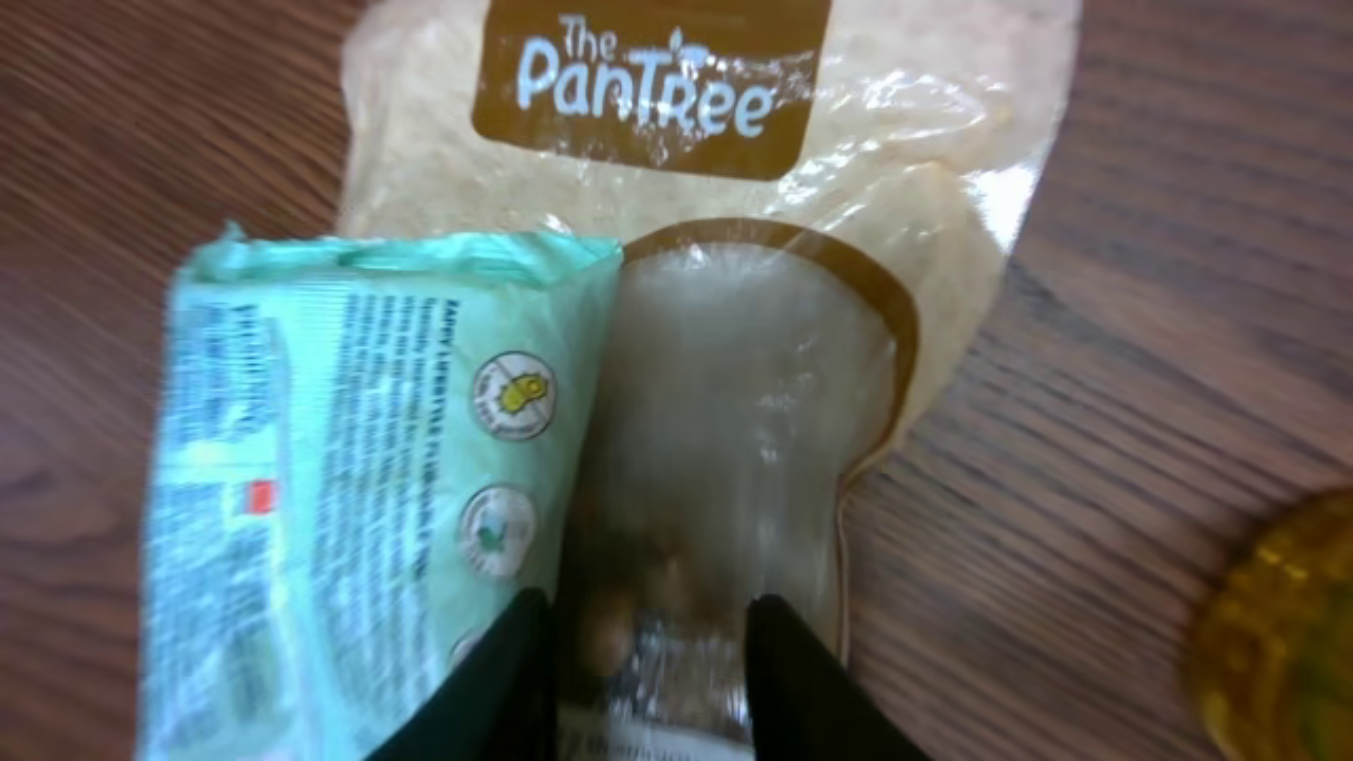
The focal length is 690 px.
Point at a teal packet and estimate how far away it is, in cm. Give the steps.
Pixel: (383, 366)
Endpoints: (150, 489), (566, 502)
Apparent span = sqrt((566 - 150)^2 + (502 - 489)^2) = 416 px
Actual span: about 6.4 cm
Distance from the camera = focal length * actual span / apparent span = 690 * 6.4 / 416 = 10.6 cm
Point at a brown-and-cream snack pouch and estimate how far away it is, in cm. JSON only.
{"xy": [795, 140], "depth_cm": 13.3}
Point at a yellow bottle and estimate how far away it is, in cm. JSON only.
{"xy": [1271, 645], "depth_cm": 11.9}
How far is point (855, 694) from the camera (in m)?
0.07
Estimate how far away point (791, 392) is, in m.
0.13
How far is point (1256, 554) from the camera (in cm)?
12.7
